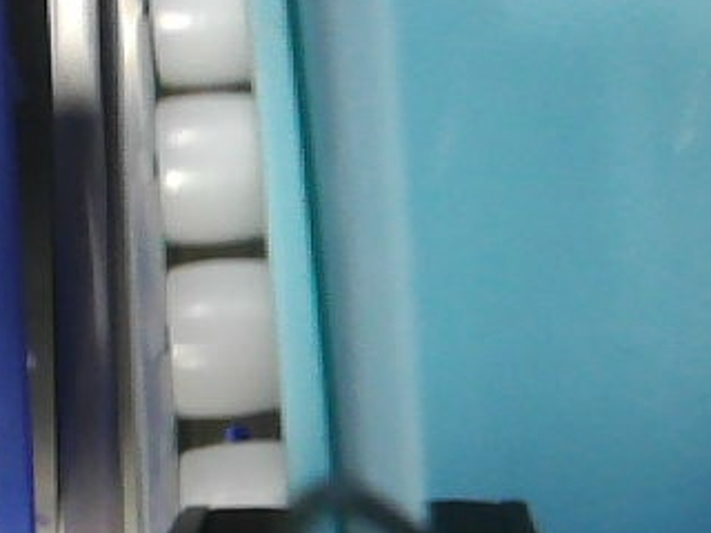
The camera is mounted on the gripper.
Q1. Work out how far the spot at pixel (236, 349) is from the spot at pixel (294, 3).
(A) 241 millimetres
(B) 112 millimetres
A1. B

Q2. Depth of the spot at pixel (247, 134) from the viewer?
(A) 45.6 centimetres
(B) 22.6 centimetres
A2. B

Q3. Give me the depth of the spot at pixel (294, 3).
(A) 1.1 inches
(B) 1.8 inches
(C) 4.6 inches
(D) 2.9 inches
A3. C

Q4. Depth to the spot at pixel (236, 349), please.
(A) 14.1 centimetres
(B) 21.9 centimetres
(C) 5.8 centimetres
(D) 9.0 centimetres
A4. B

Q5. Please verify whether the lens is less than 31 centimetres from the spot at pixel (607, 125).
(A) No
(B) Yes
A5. B

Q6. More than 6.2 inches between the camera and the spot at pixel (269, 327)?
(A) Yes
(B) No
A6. A

